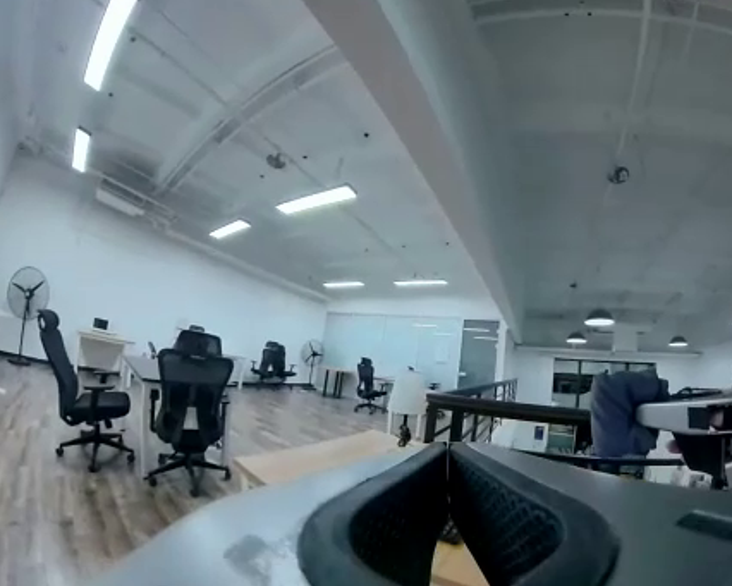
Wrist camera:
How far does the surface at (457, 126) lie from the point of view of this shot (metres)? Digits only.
1.21
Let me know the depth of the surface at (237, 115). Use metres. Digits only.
2.54
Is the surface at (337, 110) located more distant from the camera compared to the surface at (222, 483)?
Yes
